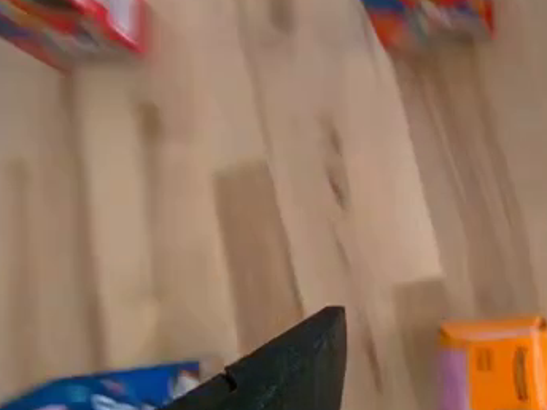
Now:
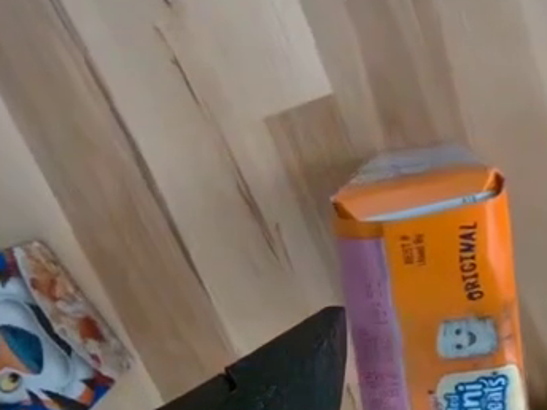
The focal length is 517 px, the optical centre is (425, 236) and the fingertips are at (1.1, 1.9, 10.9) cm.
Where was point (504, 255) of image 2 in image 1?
[545, 373]
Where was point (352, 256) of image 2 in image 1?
[445, 360]
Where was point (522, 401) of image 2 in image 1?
out of view
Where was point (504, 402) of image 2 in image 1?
out of view
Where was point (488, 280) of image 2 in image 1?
[533, 387]
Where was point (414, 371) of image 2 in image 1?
out of view
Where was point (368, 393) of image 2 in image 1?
out of view
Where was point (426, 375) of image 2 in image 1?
out of view
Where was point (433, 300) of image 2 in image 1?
[495, 397]
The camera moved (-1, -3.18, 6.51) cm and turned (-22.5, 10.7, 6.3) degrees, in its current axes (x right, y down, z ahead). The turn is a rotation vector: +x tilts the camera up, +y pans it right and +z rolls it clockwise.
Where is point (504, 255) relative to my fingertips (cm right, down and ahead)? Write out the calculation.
In image 1: (545, 373)
Lens distortion: small
Without the rotation = (545, 373) rotated by (22.5, -10.7, -6.3) degrees = (447, 157)
Parallax in y = 157 - 255 = -98 px
Pixels from centre = 157 - 236 = -79 px
Depth = (focal length * move down - pixels from centre * move ahead) / parallax = (517 * (-3.18) - (-79) * 6.51) / (-98) = (-1644.06 - (-514.29)) / (-98) = -1129.77 / (-98) = 11.5 cm
Right of the camera = (x - centre x) * depth / focal length = (504 - 425) * 11.5 / 517 = 1.8 cm
Down from the camera = (y - centre y) * depth / focal length = (255 - 236) * 11.5 / 517 = 0.4 cm
From the fingertips = (right, down, depth) - fingertips = (1.8, 0.4, 11.5) - (1.1, 1.9, 10.9) = (0.7, -1.5, 0.6) cm
Between the fingers? maybe
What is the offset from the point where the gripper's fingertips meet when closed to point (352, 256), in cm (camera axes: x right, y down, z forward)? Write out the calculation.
In image 1: (445, 360)
Lens distortion: small
Without the rotation = (445, 360) rotated by (22.5, -10.7, -6.3) degrees = (349, 156)
Parallax in y = 156 - 256 = -100 px
Pixels from centre = 156 - 236 = -80 px
Depth = (focal length * move down - pixels from centre * move ahead) / parallax = (517 * (-3.18) - (-80) * 6.51) / (-100) = (-1644.06 - (-520.8)) / (-100) = -1123.26 / (-100) = 11.2 cm
Right of the camera = (x - centre x) * depth / focal length = (352 - 425) * 11.2 / 517 = -1.6 cm
Down from the camera = (y - centre y) * depth / focal length = (256 - 236) * 11.2 / 517 = 0.4 cm
From the fingertips = (right, down, depth) - fingertips = (-1.6, 0.4, 11.2) - (1.1, 1.9, 10.9) = (-2.7, -1.5, 0.3) cm
Between the fingers? maybe
